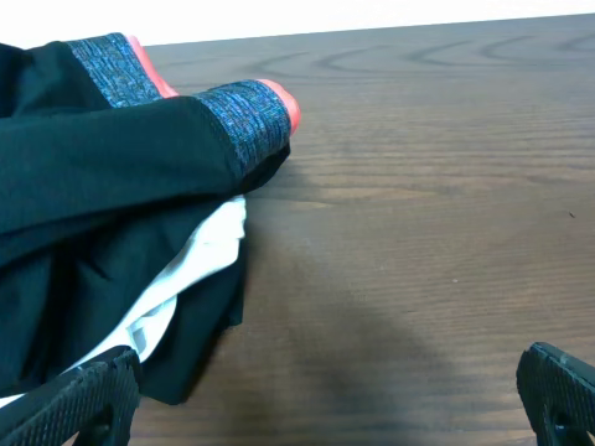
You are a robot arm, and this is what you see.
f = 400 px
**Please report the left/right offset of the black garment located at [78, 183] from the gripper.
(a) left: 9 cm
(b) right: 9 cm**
a

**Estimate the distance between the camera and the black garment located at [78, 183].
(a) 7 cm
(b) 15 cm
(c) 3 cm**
b

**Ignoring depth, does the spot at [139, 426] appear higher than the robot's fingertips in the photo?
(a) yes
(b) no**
b

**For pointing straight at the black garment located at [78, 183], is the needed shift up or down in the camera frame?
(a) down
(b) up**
b

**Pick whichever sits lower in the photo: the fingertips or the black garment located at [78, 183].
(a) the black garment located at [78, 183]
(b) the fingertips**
b

